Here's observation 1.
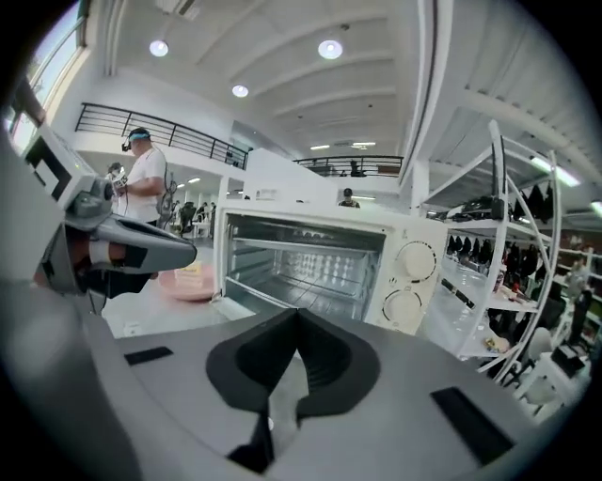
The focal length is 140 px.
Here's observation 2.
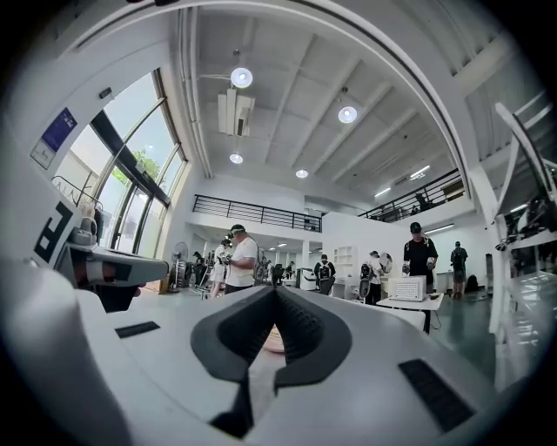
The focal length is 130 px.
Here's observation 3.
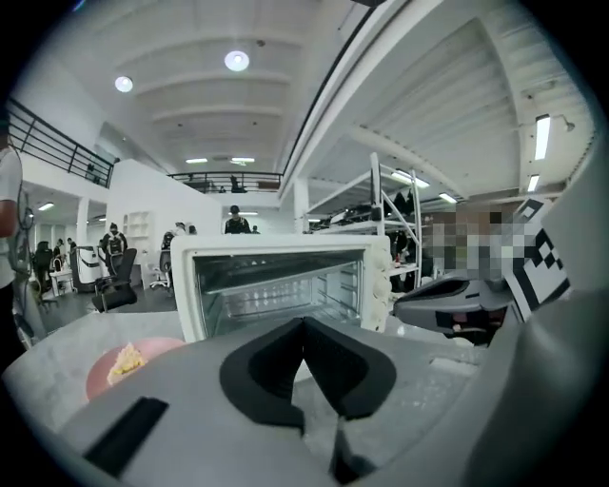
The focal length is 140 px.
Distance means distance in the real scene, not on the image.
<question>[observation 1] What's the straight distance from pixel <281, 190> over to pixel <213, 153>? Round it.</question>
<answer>The distance is about 2.7 m.</answer>
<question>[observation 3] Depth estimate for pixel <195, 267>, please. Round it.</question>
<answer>0.2 m, roughly.</answer>
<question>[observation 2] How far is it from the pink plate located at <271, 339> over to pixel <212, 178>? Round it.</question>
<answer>6.0 m</answer>
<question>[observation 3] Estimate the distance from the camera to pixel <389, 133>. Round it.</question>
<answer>1.7 m from the camera.</answer>
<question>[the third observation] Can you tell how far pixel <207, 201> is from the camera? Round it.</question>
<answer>I'd say 3.2 m.</answer>
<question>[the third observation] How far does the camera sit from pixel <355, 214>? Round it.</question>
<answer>Somewhere near 1.4 m.</answer>
